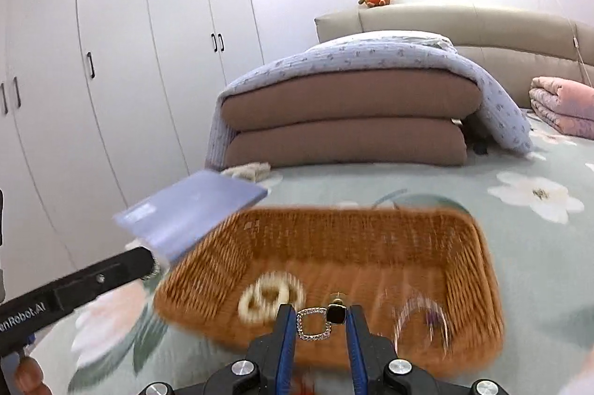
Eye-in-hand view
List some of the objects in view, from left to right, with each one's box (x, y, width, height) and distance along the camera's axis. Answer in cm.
1. purple notebook: [114, 170, 154, 95], 44.3 cm
2. brown wicker basket: [154, 208, 349, 169], 31.2 cm
3. brown folded cushion: [221, 69, 261, 62], 52.3 cm
4. brown folded cushion: [224, 117, 243, 50], 55.2 cm
5. silver bangle: [393, 296, 57, 59], 24.0 cm

